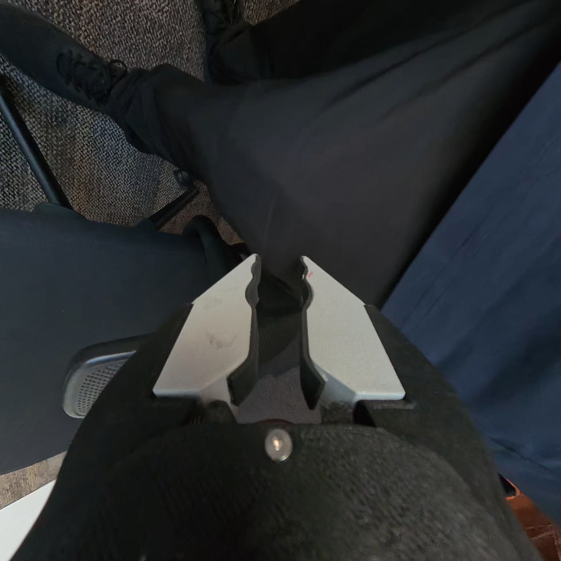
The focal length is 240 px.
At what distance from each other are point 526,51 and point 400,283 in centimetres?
11.6

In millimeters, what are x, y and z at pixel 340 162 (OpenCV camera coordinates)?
(37, -74, 147)

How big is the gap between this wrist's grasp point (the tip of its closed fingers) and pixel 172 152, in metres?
0.354

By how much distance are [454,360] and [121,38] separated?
802 mm

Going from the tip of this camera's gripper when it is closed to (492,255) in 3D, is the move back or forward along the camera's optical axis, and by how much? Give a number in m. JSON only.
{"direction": "back", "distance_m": 0.041}

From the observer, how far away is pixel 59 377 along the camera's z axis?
35.7 cm

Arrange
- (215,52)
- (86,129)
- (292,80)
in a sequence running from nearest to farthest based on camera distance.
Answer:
(292,80)
(215,52)
(86,129)

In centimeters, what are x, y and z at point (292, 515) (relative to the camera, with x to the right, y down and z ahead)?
(0.2, 4.1, 4.1)

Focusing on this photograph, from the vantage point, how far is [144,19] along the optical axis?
0.505 meters

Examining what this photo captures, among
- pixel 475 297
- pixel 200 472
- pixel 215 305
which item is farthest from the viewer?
pixel 475 297

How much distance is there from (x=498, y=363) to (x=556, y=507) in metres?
0.097

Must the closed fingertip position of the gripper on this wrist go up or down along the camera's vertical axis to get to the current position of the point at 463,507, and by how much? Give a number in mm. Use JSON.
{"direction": "down", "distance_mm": 55}

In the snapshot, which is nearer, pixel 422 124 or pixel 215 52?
pixel 422 124

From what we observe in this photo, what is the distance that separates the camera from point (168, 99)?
34.5cm

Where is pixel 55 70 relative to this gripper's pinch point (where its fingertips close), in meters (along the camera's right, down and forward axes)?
(-0.419, -0.376, 0.286)

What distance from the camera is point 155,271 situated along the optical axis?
334mm

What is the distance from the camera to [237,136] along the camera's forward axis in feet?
0.672

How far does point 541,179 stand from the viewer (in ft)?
0.307

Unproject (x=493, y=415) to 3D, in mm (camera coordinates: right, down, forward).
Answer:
(121, 76, 133)

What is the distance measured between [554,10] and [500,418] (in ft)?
0.648

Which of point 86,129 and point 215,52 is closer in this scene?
point 215,52

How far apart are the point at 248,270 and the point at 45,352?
0.379m

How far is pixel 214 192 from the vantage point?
10.11 inches

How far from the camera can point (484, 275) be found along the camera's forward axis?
4.54 inches

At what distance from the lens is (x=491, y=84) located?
111 mm

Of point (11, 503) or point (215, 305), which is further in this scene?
point (11, 503)

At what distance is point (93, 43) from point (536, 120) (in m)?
0.753
